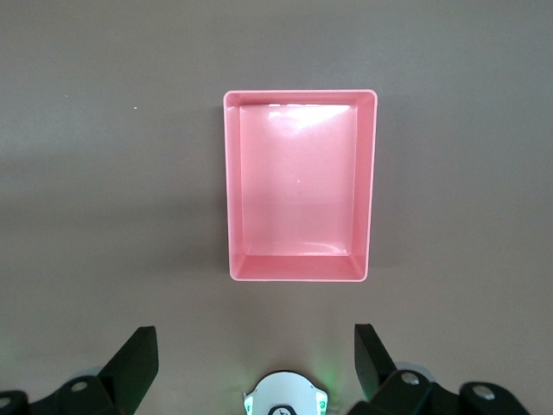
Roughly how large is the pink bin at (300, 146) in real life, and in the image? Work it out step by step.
Real size: about 32.4 cm
Edges: (300, 91), (300, 280)
Size in pixels = 280 - 91 = 189 px
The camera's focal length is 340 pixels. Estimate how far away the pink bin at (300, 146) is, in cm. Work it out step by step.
Depth = focal length * real size / size in pixels = 340 * 32.4 / 189 = 58.3 cm
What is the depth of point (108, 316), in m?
0.732
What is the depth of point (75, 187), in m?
0.668
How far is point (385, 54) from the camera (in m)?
0.591
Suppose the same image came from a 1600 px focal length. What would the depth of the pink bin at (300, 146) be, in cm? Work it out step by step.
Depth = focal length * real size / size in pixels = 1600 * 32.4 / 189 = 274.3 cm
